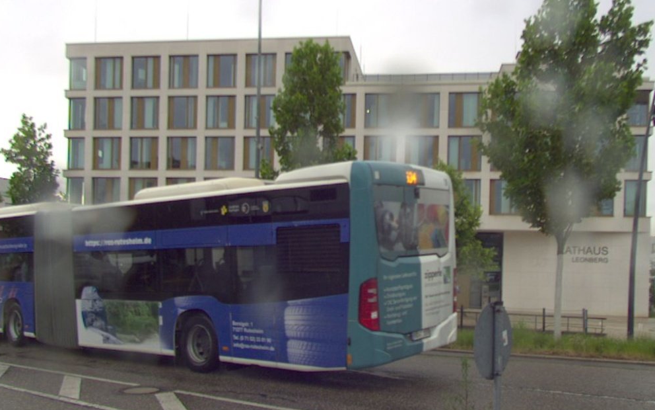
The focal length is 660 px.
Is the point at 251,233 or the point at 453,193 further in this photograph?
the point at 251,233

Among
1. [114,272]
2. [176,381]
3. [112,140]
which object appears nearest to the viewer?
[176,381]

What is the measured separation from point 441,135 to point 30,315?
4118cm

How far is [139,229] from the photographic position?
35.7 feet

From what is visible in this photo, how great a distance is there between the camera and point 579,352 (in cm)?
1277

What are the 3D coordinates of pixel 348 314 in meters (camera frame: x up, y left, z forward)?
(-1.39, -0.27, 8.49)

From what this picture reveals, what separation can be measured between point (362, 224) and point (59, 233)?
706 centimetres

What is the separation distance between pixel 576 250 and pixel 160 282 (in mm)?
42474

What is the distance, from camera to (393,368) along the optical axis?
26.5ft

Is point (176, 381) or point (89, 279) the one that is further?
point (89, 279)

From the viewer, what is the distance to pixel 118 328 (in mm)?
11429

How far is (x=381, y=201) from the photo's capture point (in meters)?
8.30

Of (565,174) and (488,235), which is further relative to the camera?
(565,174)

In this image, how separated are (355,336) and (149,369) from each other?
4.31 m

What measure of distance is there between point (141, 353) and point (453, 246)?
5.71m

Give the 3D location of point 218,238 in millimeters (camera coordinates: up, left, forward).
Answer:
(-492, 1656, 9968)

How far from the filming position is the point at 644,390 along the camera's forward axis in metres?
8.60

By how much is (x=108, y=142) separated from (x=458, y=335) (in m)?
52.0

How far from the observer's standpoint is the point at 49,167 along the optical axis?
26186 mm

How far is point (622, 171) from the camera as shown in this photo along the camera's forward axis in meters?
15.1

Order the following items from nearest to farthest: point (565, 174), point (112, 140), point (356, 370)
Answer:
point (356, 370) < point (565, 174) < point (112, 140)

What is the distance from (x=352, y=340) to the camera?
844 cm

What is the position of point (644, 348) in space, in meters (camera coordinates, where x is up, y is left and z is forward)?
(-2.89, -6.62, 13.47)
